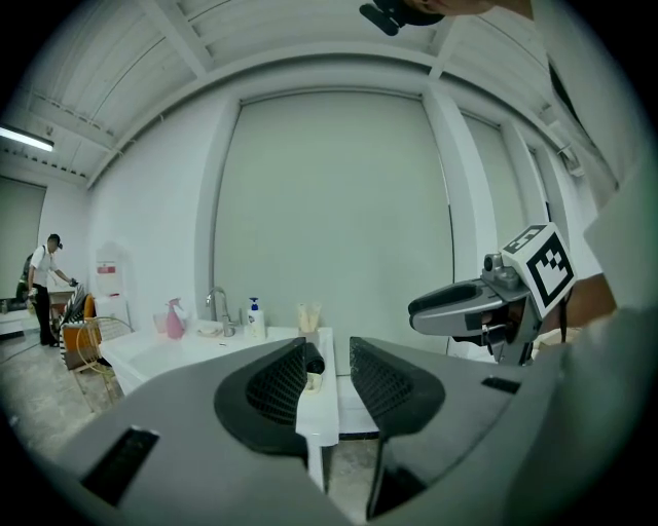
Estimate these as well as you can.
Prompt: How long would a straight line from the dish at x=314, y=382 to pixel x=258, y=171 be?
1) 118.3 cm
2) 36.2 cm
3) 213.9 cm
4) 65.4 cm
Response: 1

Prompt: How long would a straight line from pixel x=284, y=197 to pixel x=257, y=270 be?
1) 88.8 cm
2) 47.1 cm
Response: 2

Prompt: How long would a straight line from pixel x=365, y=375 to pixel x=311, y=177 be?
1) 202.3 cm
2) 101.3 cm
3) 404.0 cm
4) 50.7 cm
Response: 2

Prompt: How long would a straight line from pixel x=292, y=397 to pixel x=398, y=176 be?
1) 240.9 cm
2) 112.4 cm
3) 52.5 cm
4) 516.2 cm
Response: 2

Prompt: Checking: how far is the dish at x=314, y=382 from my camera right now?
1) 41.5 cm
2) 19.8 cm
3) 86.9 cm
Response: 1

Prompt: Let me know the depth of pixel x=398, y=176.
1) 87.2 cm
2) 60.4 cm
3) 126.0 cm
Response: 1

